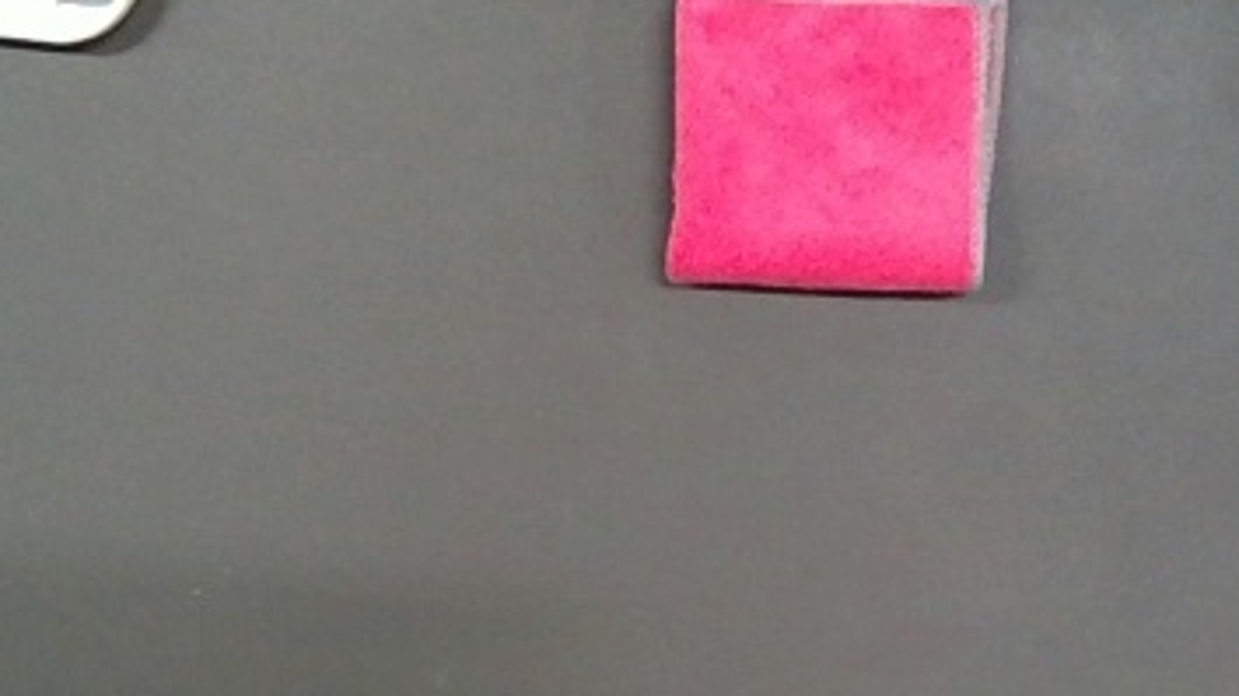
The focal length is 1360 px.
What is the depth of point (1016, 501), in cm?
54.6
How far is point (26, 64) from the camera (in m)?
0.542
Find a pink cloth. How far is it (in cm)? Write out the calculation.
Location: (838, 82)
Endpoints: (676, 120), (990, 133)
Apparent size = √((990 − 676)² + (133 − 120)²) = 314 px
Actual size ≈ 11.8 cm
Depth = focal length × actual size ÷ apparent size = 1360 × 11.8 ÷ 314 = 51.1 cm
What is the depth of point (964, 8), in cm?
49.6
